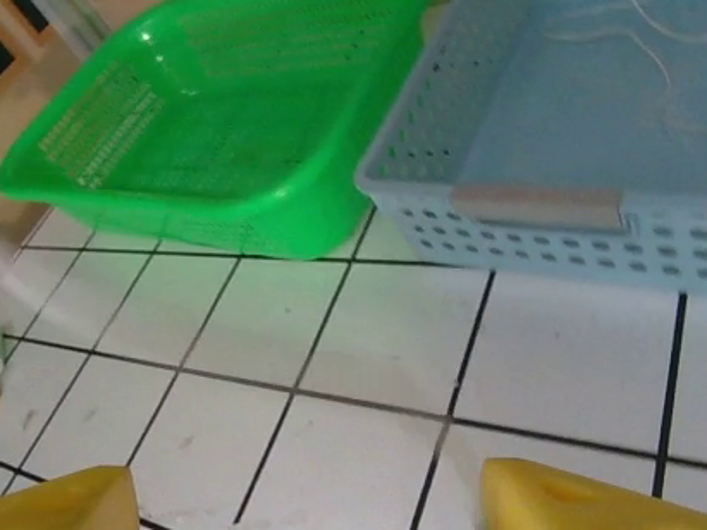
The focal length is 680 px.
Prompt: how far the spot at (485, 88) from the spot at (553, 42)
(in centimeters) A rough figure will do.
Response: 7 centimeters

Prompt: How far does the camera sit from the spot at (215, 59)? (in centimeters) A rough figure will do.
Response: 67 centimeters

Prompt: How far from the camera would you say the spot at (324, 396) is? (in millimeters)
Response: 403 millimeters

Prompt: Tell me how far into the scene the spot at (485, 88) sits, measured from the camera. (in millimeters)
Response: 490 millimeters

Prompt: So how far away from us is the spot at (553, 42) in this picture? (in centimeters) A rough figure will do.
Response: 52 centimeters

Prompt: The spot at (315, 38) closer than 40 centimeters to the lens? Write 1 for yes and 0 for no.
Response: 0

